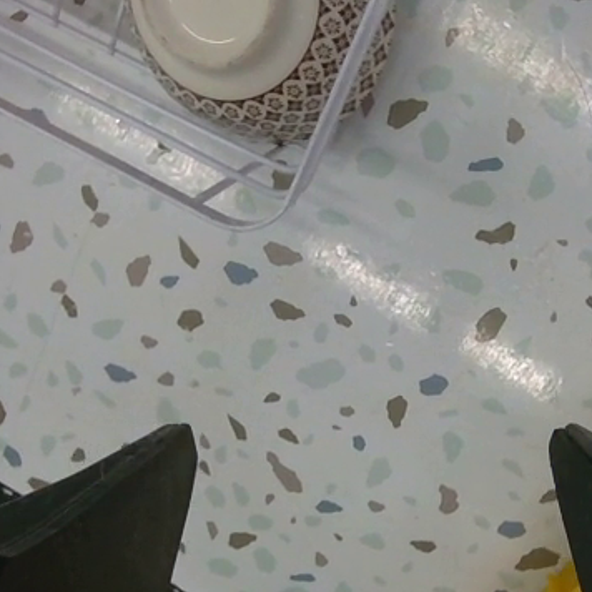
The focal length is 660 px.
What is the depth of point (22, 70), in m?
0.338
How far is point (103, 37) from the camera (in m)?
0.324
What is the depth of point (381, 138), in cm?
31.9
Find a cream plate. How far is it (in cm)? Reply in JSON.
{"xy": [223, 14], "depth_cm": 23.4}
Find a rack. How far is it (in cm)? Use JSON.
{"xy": [47, 14], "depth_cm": 32.2}
